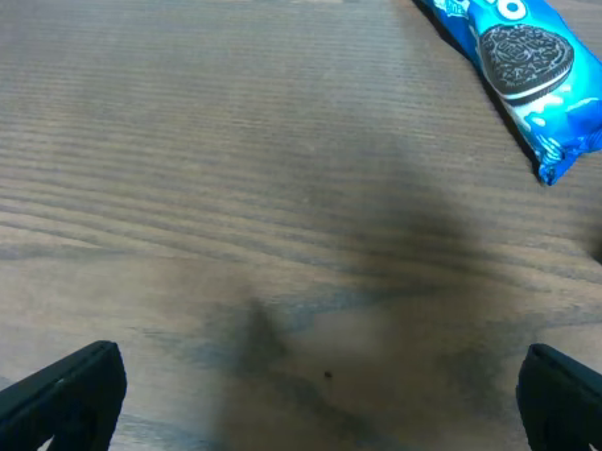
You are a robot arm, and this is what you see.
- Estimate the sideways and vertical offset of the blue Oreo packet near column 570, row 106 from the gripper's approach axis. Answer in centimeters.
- Right: 10.9 cm; up: 3.4 cm
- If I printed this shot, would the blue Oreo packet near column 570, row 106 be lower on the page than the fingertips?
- No
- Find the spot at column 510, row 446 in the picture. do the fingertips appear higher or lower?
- Higher
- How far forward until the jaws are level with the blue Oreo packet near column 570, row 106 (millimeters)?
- 113 mm
